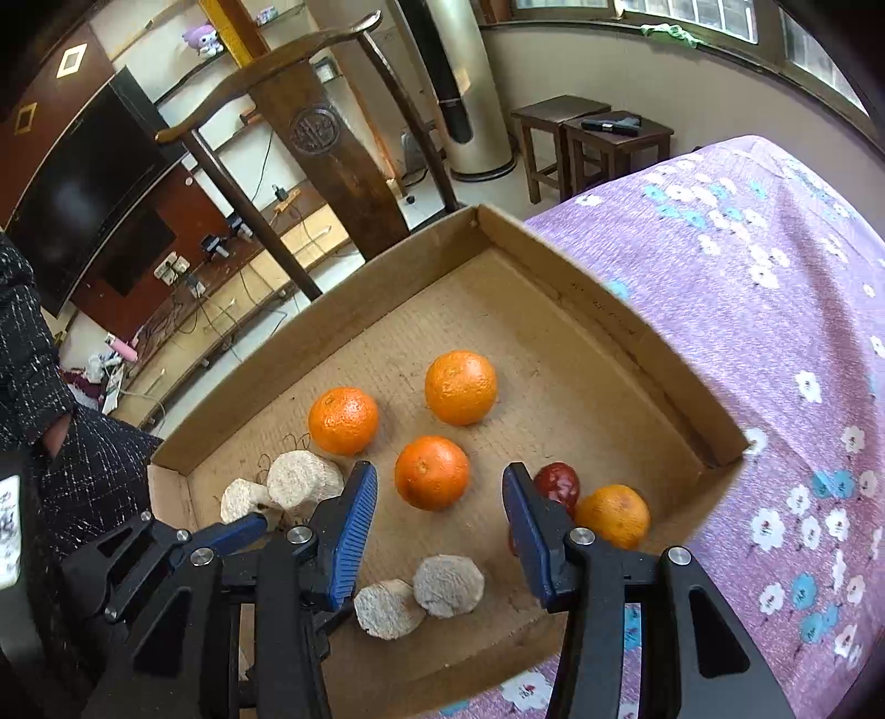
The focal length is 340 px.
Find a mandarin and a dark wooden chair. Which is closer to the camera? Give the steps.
Mandarin: pixel (431, 471), depth: about 14.0 cm
Dark wooden chair: pixel (327, 144), depth: about 47.9 cm
Depths: 14.0 < 47.9
Answer: mandarin
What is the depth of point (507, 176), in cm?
156.1
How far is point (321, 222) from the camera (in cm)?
137.0
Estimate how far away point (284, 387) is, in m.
0.214
